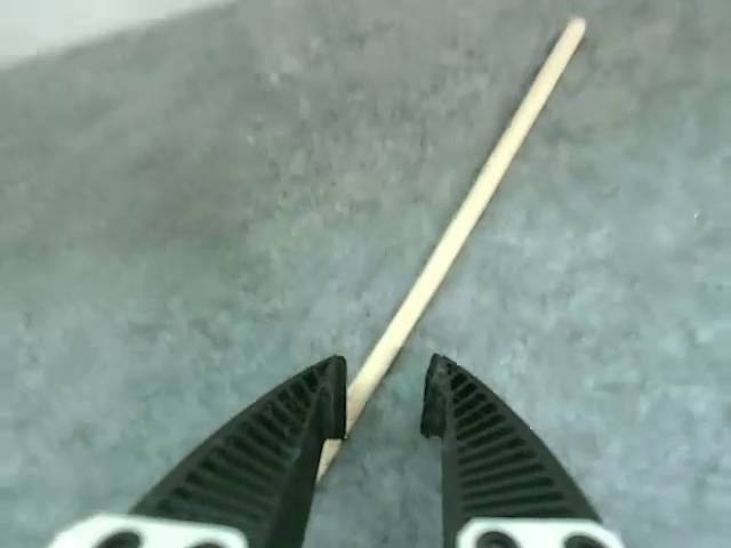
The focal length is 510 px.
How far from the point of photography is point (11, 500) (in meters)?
0.150

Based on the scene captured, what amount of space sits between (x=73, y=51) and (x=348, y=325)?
185 millimetres

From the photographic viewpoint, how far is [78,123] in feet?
0.675

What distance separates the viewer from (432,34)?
17.5 cm

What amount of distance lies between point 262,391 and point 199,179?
8.0 cm

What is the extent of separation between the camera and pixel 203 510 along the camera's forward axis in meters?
0.080

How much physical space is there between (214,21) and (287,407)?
169mm

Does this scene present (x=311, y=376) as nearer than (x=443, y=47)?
Yes

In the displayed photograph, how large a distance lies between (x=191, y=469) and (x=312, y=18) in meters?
0.166

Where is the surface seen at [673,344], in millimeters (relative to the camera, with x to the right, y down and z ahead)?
(69, 16, 121)

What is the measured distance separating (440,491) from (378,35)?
14.8 cm

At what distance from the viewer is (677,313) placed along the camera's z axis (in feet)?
0.406

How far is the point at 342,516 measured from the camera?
0.125 m

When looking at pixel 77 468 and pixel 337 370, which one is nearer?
pixel 337 370

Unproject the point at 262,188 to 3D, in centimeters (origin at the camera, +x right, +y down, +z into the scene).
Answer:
(-3.8, -2.8, 16.9)

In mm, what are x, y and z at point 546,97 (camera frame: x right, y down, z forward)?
(50, -53, 154)

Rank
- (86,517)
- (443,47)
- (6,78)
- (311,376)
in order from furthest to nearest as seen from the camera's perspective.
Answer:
1. (6,78)
2. (443,47)
3. (86,517)
4. (311,376)

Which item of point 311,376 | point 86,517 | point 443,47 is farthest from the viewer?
point 443,47

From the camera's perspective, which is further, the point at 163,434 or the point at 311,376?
the point at 163,434

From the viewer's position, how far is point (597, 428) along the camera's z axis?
0.389 feet

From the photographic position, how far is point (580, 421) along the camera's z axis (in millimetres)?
120

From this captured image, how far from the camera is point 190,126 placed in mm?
189

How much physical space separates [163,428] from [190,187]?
0.080m
